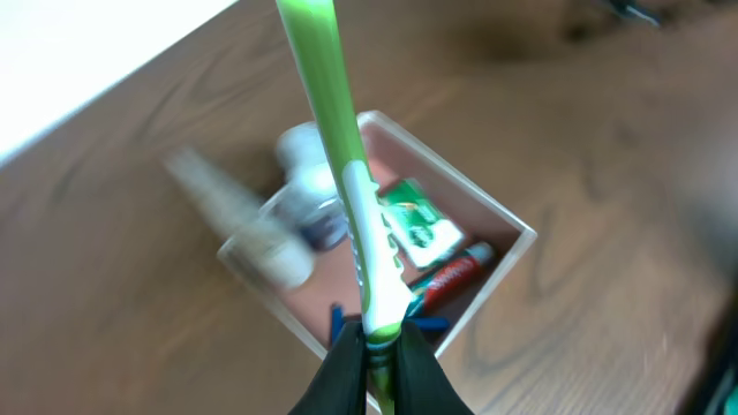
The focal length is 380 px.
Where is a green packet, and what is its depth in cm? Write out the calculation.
Location: (427, 234)
Edges: (389, 190), (446, 259)
Span in the image = √((446 - 389)² + (259 - 190)²) = 89 px
Physical span ≈ 9.3 cm
Distance = focal length × physical span / span in the image = 380 × 9.3 / 89 = 39.7 cm
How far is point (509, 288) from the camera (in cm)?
38.8
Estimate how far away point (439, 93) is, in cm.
48.3
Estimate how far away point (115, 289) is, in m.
0.405
